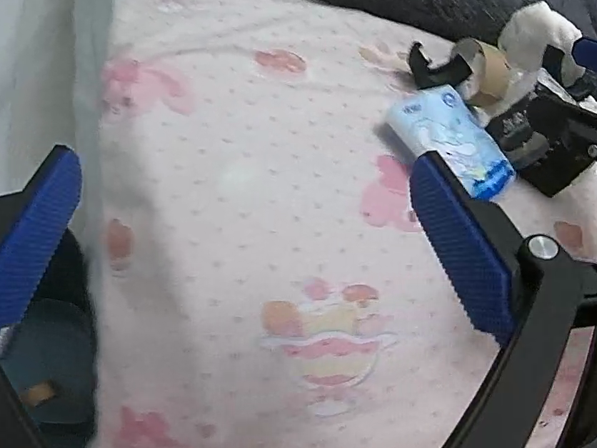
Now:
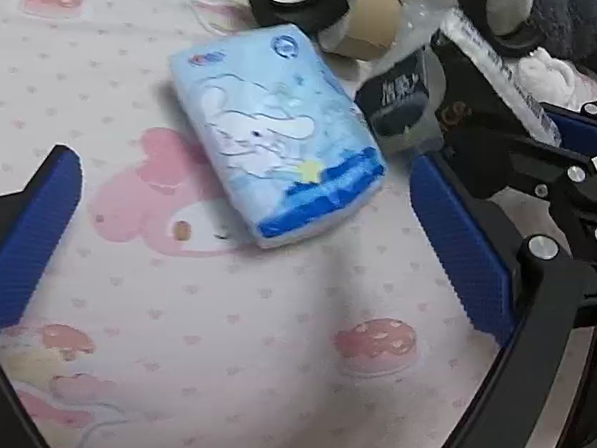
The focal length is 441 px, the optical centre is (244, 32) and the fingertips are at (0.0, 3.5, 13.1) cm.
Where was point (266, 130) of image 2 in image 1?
[452, 151]
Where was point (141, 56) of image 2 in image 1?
[358, 107]
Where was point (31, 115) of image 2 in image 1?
[301, 150]
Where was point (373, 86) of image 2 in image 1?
[496, 122]
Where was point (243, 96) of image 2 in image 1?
[436, 131]
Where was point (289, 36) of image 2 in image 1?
[450, 93]
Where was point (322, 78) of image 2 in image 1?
[469, 119]
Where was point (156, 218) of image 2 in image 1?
[397, 210]
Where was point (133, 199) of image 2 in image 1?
[382, 200]
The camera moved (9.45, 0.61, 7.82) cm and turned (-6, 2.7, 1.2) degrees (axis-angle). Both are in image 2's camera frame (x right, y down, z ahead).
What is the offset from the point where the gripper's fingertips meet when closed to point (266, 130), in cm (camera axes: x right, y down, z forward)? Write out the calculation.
Match in image 1: (452, 151)
Lens distortion: too large to triangulate
Depth by eye ~ 13.9 cm
Right of the camera = (x - centre x) * depth / focal length = (266 - 244) * 13.9 / 441 = 0.7 cm
Down from the camera = (y - centre y) * depth / focal length = (130 - 32) * 13.9 / 441 = 3.1 cm
From the fingertips = (right, down, depth) - fingertips = (0.7, 3.1, 13.9) - (0.0, 3.5, 13.1) = (0.7, -0.4, 0.8) cm
Would the fingertips close on that exact spot? maybe
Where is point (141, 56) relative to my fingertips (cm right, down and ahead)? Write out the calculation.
Match in image 1: (358, 107)
Lens distortion: small
With the camera's turn undone = (358, 107) rotated by (6, -2.7, -1.2) degrees = (336, 57)
Shift in x = 336 - 141 = 195 px
Pixels from centre = 336 - 244 = 92 px
Depth = (focal length * move right - pixels from centre * move ahead) / shift = (441 * 9.45 - 92 * 7.82) / 195 = (4167.45 - 719.44) / 195 = 3448.01 / 195 = 17.7 cm
Right of the camera = (x - centre x) * depth / focal length = (141 - 244) * 17.7 / 441 = -4.1 cm
Down from the camera = (y - centre y) * depth / focal length = (56 - 32) * 17.7 / 441 = 1.0 cm
From the fingertips = (right, down, depth) - fingertips = (-4.1, 1.0, 17.7) - (0.0, 3.5, 13.1) = (-4.1, -2.5, 4.6) cm
Would the fingertips close on that exact spot? no
